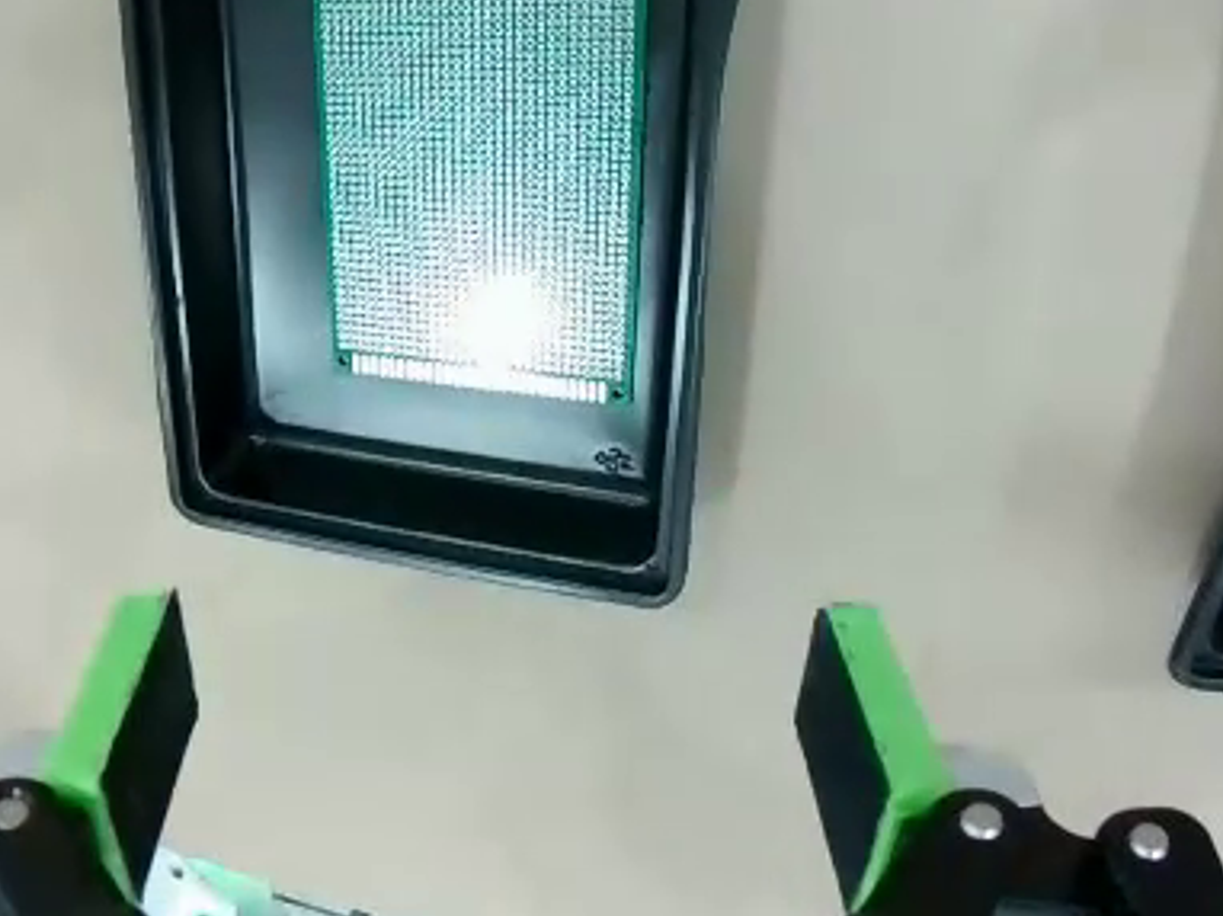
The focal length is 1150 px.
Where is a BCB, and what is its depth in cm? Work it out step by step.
Pixel: (481, 148)
Opposite edges: (324, 155), (638, 155)
Span in the image = 638 - 324 = 314 px
True span ≈ 7.8 cm
Depth = focal length * true span / span in the image = 1150 * 7.8 / 314 = 28.6 cm
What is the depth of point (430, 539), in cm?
28.7
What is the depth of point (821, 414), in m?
0.27
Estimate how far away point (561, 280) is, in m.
0.28
